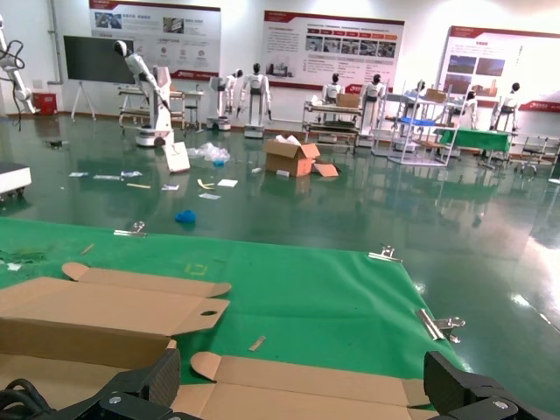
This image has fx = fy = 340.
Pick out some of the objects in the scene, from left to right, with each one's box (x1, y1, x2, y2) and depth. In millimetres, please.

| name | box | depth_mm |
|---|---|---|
| flattened cardboard box | [0, 263, 230, 409] | 426 |
| green covered table | [0, 218, 460, 383] | 584 |
| white humanoid robot | [0, 16, 37, 201] | 2659 |
| red box | [32, 93, 58, 116] | 6756 |
| black display screen | [64, 36, 134, 84] | 6661 |
| wall poster | [89, 0, 220, 80] | 6506 |
| white humanoid robot | [114, 40, 174, 147] | 5060 |
| flattened cardboard box | [172, 352, 437, 420] | 411 |
| clear plastic bag | [187, 143, 230, 163] | 4862 |
| white humanoid robot | [206, 69, 243, 130] | 7062 |
| white humanoid robot | [237, 63, 271, 138] | 6338 |
| wall poster | [262, 10, 404, 93] | 6244 |
| white humanoid robot | [360, 74, 385, 141] | 6039 |
| silver binder clip | [368, 245, 402, 263] | 806 |
| silver binder clip | [416, 309, 466, 344] | 550 |
| green covered table | [435, 129, 509, 152] | 5175 |
| wall poster | [439, 26, 560, 112] | 5709 |
| white humanoid robot | [490, 82, 521, 132] | 5679 |

